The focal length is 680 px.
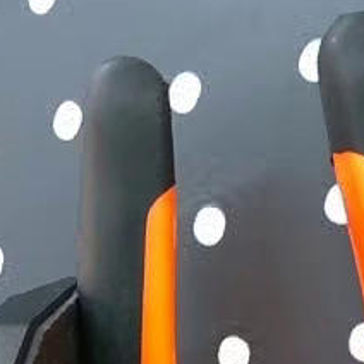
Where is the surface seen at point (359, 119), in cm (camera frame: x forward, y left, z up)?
(8.8, -2.3, 0.8)

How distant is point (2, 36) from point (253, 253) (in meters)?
0.073

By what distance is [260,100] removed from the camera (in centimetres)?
13.0

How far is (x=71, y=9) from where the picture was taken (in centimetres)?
14.6

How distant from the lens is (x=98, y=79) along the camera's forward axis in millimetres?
97

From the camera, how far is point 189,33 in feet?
0.447

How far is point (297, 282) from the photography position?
0.414ft

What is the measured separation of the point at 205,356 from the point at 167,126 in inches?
2.24

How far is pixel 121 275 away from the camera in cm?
8.4

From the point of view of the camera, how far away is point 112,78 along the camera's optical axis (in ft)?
0.313

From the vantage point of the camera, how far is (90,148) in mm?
93

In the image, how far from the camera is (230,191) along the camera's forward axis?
0.132 metres

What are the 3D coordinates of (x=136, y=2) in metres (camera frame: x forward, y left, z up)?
(0.141, 0.009, 0.036)

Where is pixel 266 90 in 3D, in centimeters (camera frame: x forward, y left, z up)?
(13.0, -1.6, 1.7)
